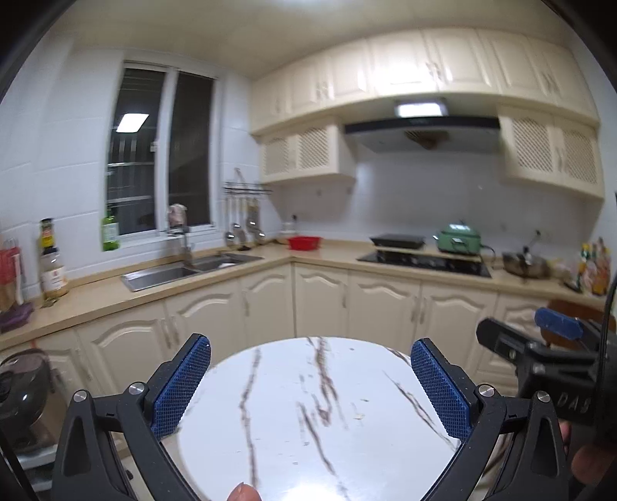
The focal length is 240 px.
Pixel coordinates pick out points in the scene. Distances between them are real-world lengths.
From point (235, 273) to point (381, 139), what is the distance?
128.3 centimetres

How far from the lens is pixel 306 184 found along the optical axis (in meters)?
2.187

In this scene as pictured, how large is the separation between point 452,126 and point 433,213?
0.714m

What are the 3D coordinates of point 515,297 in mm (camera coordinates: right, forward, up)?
(1050, 922, -131)

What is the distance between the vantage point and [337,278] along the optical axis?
155.1cm

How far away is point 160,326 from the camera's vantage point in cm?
96.4

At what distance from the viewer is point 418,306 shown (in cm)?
127.7

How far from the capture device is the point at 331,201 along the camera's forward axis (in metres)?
2.080

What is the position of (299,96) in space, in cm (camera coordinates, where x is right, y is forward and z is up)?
(-8.3, 156.5, 137.9)

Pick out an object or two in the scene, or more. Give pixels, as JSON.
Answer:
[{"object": "round marble table", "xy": [309, 424]}]

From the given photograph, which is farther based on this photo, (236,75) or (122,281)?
(236,75)

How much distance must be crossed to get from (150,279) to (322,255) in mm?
1085

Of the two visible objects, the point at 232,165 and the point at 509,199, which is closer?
the point at 509,199

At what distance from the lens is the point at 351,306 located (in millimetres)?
1534

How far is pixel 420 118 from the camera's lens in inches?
43.54

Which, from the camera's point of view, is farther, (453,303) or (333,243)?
(333,243)

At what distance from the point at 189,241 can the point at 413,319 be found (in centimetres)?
156.7

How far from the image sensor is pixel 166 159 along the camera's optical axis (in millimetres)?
1415
